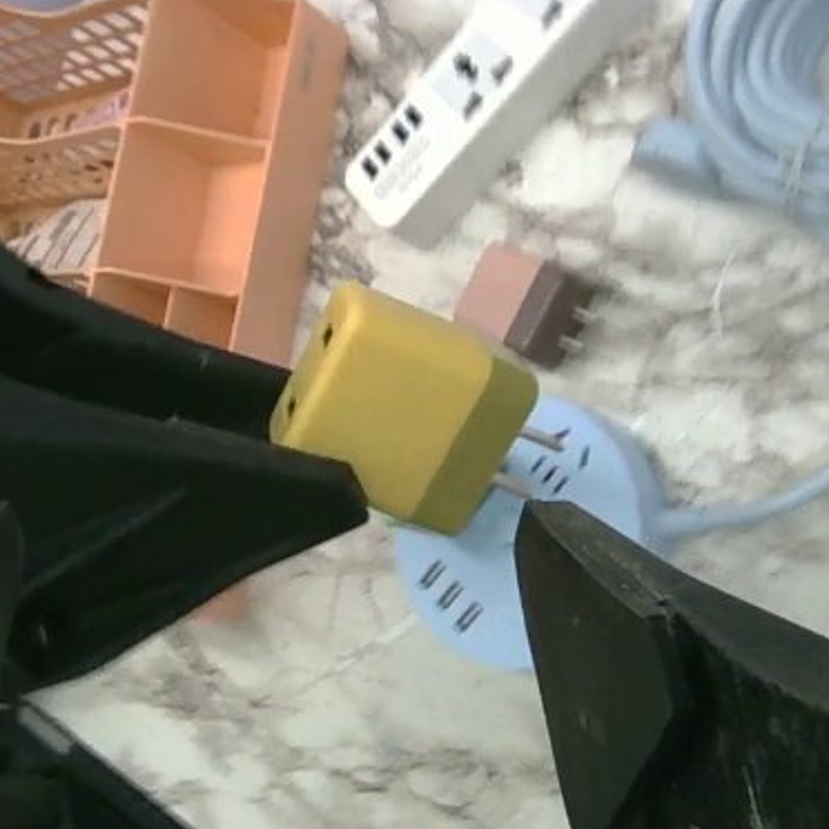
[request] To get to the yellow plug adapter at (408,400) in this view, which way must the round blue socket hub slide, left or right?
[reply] left
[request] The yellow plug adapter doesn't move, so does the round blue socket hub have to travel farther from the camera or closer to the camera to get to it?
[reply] closer
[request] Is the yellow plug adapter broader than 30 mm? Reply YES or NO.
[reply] YES
